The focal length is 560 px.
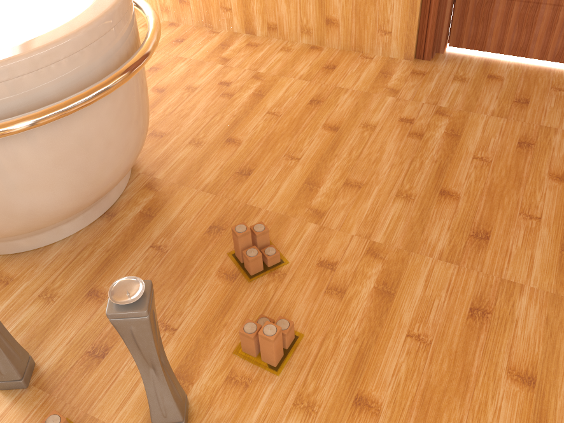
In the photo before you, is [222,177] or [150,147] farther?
[150,147]

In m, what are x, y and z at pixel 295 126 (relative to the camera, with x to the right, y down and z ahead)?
(0.05, -0.34, 2.26)

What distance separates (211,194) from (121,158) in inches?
14.3

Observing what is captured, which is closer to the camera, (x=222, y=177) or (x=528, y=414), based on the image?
(x=528, y=414)

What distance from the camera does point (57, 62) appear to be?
1.37 meters

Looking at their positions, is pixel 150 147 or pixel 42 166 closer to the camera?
pixel 42 166

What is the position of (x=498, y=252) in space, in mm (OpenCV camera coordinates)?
(649, 122, 1712)

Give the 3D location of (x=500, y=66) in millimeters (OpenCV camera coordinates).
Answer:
(969, -644, 2521)

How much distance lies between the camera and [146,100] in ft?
5.95

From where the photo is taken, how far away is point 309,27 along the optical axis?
2720 millimetres

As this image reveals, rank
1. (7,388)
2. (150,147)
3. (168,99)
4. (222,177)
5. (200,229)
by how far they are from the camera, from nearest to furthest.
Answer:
(7,388) < (200,229) < (222,177) < (150,147) < (168,99)

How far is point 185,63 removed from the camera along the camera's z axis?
8.84 ft

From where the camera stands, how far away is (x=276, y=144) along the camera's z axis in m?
2.17

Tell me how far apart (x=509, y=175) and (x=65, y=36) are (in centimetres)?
148

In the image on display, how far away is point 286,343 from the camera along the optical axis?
58.0 inches

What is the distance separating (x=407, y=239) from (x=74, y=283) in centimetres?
103

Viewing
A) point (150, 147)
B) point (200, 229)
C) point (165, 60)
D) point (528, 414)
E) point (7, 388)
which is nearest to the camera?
point (528, 414)

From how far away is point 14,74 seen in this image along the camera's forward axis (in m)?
1.31

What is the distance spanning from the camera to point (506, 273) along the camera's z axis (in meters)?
1.65

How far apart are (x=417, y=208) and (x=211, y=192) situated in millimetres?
705

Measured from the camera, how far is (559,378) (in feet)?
4.59

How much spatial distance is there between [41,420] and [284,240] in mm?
839

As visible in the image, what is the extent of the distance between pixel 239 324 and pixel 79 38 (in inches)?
33.8
